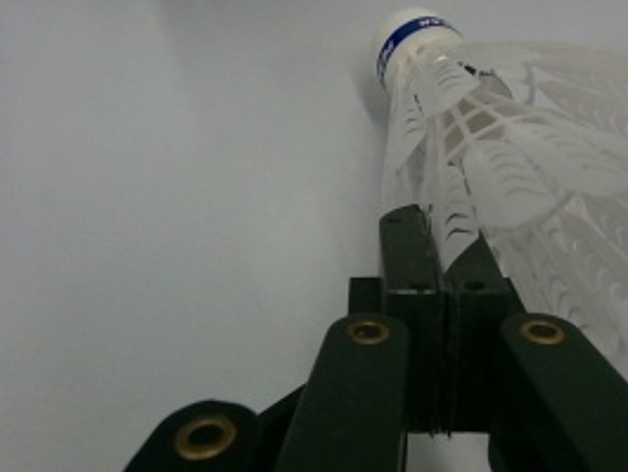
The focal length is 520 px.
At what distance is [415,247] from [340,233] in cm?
4.9

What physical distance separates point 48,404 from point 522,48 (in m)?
0.124

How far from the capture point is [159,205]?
0.141 meters

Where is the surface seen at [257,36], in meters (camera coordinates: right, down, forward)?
(-0.019, -0.066, 0.173)

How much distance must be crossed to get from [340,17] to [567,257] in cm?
12.0

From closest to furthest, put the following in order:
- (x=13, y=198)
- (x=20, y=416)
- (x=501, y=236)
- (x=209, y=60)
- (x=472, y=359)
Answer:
(x=472, y=359), (x=501, y=236), (x=20, y=416), (x=13, y=198), (x=209, y=60)

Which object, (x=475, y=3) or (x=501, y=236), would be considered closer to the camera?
(x=501, y=236)

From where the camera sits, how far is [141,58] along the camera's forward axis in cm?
16.9

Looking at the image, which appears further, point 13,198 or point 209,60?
point 209,60

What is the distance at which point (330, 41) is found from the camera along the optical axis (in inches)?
6.72

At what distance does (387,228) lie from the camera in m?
0.092

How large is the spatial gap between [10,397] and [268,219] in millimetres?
67

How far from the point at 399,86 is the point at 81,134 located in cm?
9.2

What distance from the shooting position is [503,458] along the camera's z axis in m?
0.070

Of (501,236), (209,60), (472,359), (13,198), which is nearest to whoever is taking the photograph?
(472,359)

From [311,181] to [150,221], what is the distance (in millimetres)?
43

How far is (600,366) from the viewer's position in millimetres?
60

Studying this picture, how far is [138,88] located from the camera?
0.162m

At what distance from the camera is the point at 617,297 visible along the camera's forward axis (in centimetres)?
9.7

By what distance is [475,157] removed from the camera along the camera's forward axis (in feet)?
0.298

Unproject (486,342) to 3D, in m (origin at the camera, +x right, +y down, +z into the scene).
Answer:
(0.025, 0.016, 0.074)

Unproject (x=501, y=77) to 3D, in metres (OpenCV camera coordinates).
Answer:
(0.039, -0.033, 0.103)

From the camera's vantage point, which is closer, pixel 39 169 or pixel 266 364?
pixel 266 364
